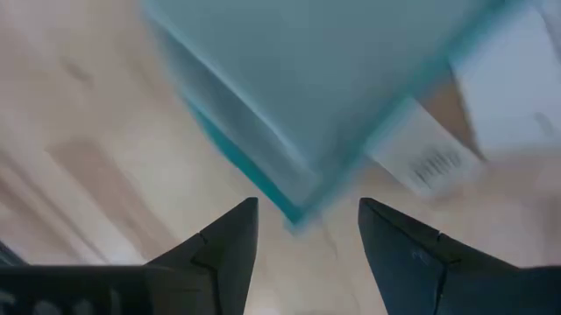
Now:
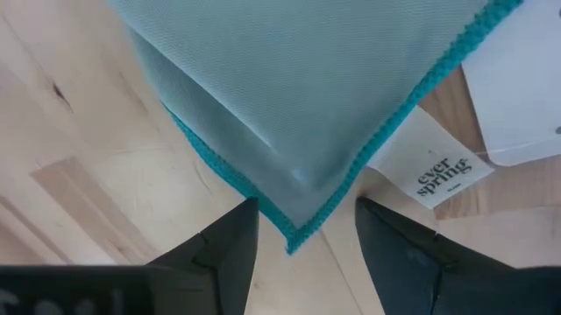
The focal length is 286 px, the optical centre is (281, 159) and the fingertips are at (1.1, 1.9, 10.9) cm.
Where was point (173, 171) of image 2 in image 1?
[186, 152]
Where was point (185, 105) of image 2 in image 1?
[200, 91]
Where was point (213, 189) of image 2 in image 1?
[223, 171]
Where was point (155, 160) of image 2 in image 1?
[168, 141]
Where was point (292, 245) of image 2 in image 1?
[293, 225]
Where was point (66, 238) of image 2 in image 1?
[80, 214]
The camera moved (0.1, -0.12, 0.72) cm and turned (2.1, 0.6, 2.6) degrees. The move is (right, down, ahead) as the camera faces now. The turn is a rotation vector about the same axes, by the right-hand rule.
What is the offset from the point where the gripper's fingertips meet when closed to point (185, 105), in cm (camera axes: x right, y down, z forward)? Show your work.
Same point in image 1: (200, 91)
Lens distortion: small
Without the rotation = (200, 91) rotated by (-2.1, -0.6, -2.6) degrees = (195, 106)
Disparity in x = 195 − 185 = 10 px
Pixels from centre = 195 − 281 = -86 px
Depth = (focal length × move right − pixels from centre × move ahead) ÷ disparity = (286 × 0.1 − (-86) × 0.72) ÷ 10 = (28.6 − (-61.92)) ÷ 10 = 90.52 ÷ 10 = 9.1 cm
Right of the camera = (x − centre x) × depth ÷ focal length = (185 − 281) × 9.1 ÷ 286 = -3.1 cm
Down from the camera = (y − centre y) × depth ÷ focal length = (105 − 159) × 9.1 ÷ 286 = -1.7 cm
From the fingertips = (right, down, depth) − fingertips = (-3.1, -1.7, 9.1) − (1.1, 1.9, 10.9) = (-4.2, -3.6, -1.8) cm
Between the fingers? no
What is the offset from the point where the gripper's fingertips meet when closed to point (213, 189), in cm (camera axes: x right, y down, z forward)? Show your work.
Same point in image 1: (223, 171)
Lens distortion: small
Without the rotation = (223, 171) rotated by (-2.1, -0.6, -2.6) degrees = (221, 184)
Disparity in x = 221 − 213 = 8 px, too small to triangulate
Depth by eye ≈ 11.8 cm
Right of the camera = (x − centre x) × depth ÷ focal length = (213 − 281) × 11.8 ÷ 286 = -2.8 cm
Down from the camera = (y − centre y) × depth ÷ focal length = (189 − 159) × 11.8 ÷ 286 = 1.2 cm
From the fingertips = (right, down, depth) − fingertips = (-2.8, 1.2, 11.8) − (1.1, 1.9, 10.9) = (-3.9, -0.7, 0.9) cm
Between the fingers? maybe
